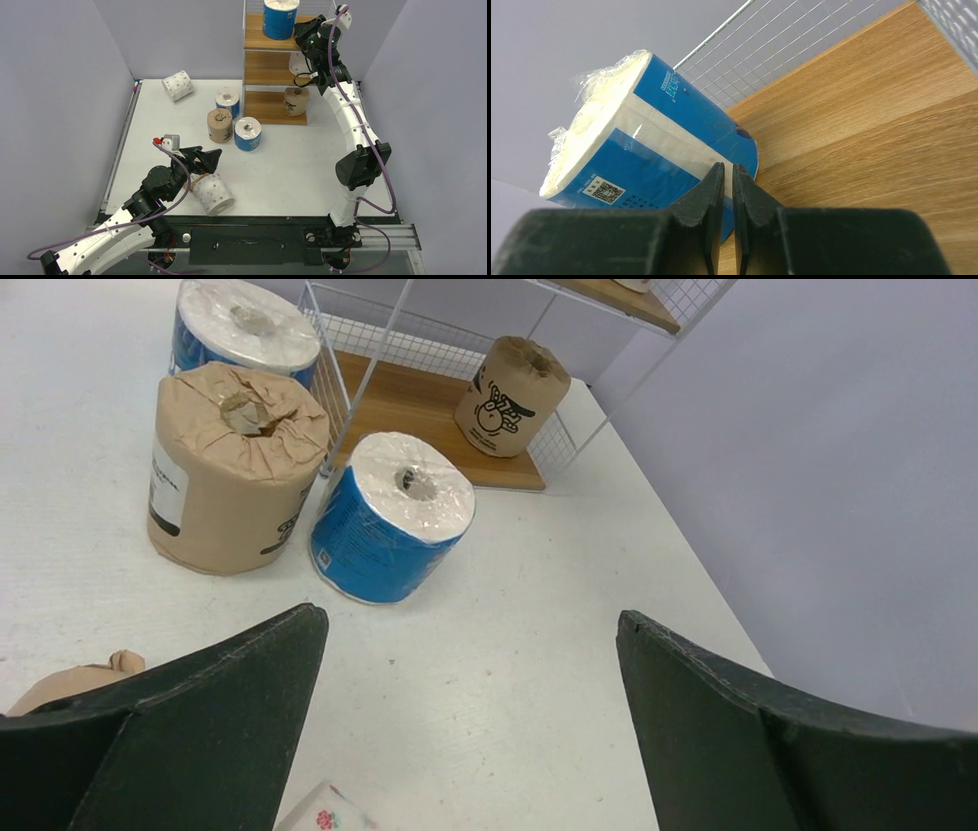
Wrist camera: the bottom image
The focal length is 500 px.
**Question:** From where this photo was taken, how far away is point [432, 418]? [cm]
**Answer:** It's roughly 61.6 cm from the lens.

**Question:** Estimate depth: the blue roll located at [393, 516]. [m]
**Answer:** Close to 0.365 m.

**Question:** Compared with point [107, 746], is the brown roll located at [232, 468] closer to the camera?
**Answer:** No.

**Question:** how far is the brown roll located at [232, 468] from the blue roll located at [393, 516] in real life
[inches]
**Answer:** Estimated: 4.3 in.

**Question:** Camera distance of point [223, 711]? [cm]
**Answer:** It's roughly 9.3 cm from the lens.

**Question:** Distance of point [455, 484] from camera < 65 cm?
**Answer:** Yes.

